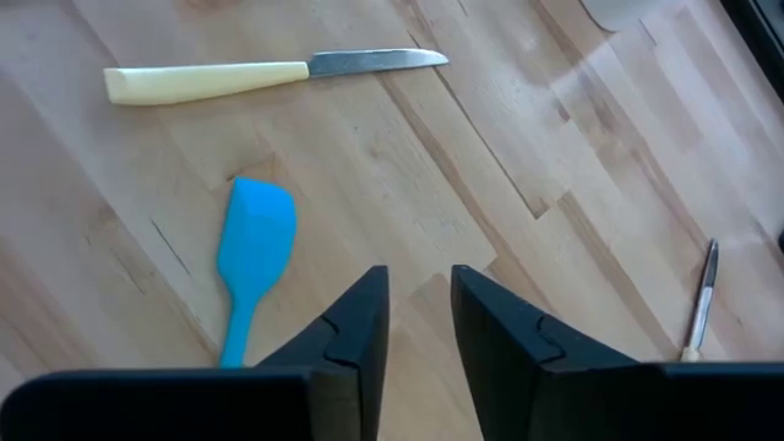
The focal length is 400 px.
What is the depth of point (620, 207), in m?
0.330
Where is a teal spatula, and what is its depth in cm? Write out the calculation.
Pixel: (260, 226)
Edges: (218, 268), (276, 282)
Apparent size = √((276 - 218)² + (282 - 268)²) = 60 px
Actual size ≈ 3.2 cm
Depth = focal length × actual size / apparent size = 400 × 3.2 / 60 = 21.3 cm
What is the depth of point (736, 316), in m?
0.355
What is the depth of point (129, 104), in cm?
22.0
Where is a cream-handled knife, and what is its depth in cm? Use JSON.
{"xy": [140, 86], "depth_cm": 21.1}
